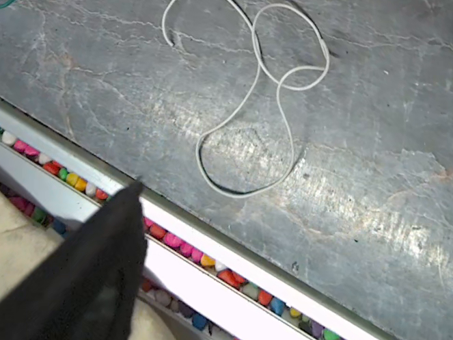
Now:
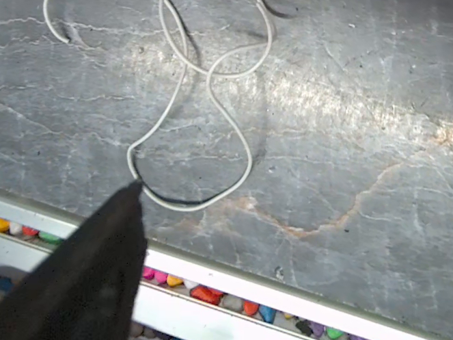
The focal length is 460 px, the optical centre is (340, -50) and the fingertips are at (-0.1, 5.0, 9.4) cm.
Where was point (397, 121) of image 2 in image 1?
[410, 155]
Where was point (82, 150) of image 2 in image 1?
[162, 132]
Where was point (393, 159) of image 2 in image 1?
[402, 186]
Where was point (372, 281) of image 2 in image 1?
[369, 290]
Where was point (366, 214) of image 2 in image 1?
[374, 229]
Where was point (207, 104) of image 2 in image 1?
[266, 113]
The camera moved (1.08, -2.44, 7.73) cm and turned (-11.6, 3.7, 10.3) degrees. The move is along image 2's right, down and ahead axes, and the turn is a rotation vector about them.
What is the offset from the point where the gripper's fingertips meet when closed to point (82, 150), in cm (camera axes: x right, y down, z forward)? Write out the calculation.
Same point in image 1: (162, 132)
Lens distortion: small
Without the rotation = (162, 132) rotated by (11.6, -3.7, -10.3) degrees = (166, 64)
Shift in y = 64 - 150 = -86 px
Pixels from centre = 64 - (-50) = 114 px
Depth = (focal length × move down - pixels from centre × move ahead) / shift = (460 × (-2.44) - 114 × 7.73) / (-86) = (-1122.4 - 881.22) / (-86) = -2003.62 / (-86) = 23.3 cm
Right of the camera ≈ -13.1 cm
Down from the camera ≈ 9.5 cm
From the fingertips = (right, down, depth) - fingertips = (-13.1, 9.5, 23.3) - (-0.1, 5.0, 9.4) = (-13.0, 4.5, 13.9) cm
Between the fingers? no
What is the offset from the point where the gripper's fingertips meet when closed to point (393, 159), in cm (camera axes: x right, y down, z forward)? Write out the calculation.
Same point in image 1: (402, 186)
Lens distortion: small
Without the rotation = (402, 186) rotated by (11.6, -3.7, -10.3) degrees = (398, 66)
Shift in y = 66 - 159 = -93 px
Pixels from centre = 66 - (-50) = 116 px
Depth = (focal length × move down - pixels from centre × move ahead) / shift = (460 × (-2.44) - 116 × 7.73) / (-93) = (-1122.4 - 896.68) / (-93) = -2019.08 / (-93) = 21.7 cm
Right of the camera ≈ 2.5 cm
Down from the camera ≈ 9.3 cm
From the fingertips = (right, down, depth) - fingertips = (2.5, 9.3, 21.7) - (-0.1, 5.0, 9.4) = (2.6, 4.3, 12.3) cm
Between the fingers? no
